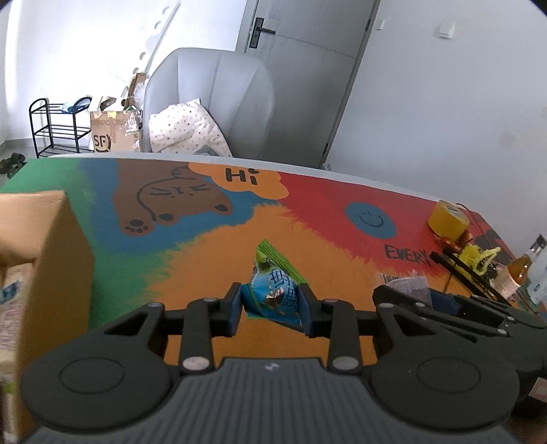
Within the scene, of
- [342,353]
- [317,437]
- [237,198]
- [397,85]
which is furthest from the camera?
[397,85]

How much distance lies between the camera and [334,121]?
5.912 ft

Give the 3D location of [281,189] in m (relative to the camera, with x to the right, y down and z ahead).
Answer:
(0.016, -0.062, 0.395)

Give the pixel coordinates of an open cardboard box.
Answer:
(44, 246)

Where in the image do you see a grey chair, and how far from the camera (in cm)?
(212, 102), 84.5 cm

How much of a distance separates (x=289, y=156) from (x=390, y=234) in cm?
172.1

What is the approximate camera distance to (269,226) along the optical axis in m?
0.32

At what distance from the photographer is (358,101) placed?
1.53 m

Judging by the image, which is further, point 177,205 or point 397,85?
point 397,85

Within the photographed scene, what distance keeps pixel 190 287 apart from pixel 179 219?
0.10 meters

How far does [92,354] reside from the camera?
2.09 inches

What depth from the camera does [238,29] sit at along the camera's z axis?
50.61 inches

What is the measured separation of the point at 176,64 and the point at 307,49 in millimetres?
1104

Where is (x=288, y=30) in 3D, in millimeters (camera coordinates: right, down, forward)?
(114, -1326, 1315)

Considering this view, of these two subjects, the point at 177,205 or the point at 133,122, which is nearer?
the point at 177,205

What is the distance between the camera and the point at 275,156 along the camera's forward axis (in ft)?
6.50

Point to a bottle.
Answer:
(519, 269)

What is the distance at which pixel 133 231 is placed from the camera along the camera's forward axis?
0.26 m

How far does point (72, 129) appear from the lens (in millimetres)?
1471

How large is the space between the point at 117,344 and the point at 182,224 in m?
0.24
